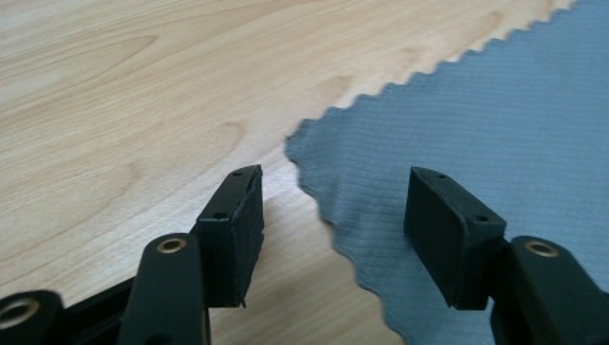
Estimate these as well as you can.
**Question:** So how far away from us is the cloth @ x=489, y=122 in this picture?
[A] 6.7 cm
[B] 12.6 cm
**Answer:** B

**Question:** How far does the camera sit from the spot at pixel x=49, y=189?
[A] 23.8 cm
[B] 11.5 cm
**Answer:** B

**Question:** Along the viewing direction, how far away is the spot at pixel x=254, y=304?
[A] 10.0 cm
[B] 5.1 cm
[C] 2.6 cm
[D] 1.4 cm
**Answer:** A

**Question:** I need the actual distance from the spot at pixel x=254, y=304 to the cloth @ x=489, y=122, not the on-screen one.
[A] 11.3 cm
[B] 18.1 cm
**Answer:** A

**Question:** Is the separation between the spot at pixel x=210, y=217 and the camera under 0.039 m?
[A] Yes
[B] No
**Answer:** B

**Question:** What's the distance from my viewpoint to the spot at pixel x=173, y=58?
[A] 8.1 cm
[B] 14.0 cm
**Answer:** B

